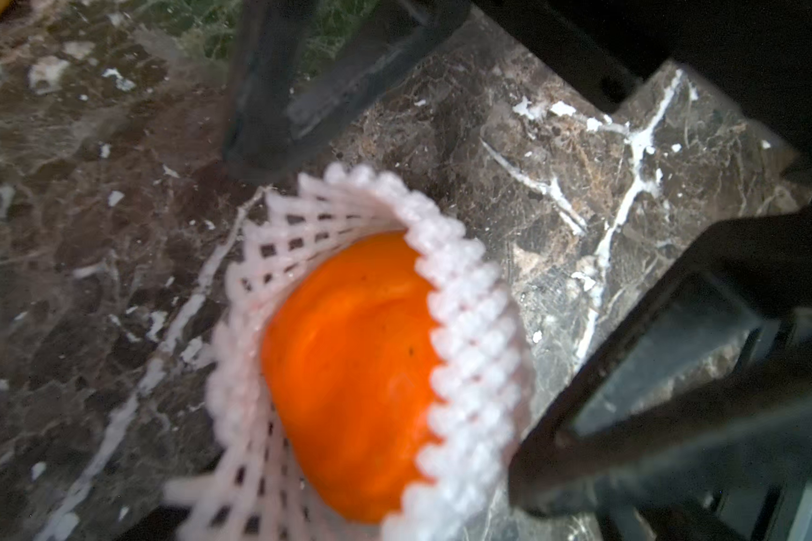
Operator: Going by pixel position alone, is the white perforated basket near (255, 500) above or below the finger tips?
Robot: Below
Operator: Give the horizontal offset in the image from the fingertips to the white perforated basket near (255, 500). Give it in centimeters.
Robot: Left by 4.5 cm
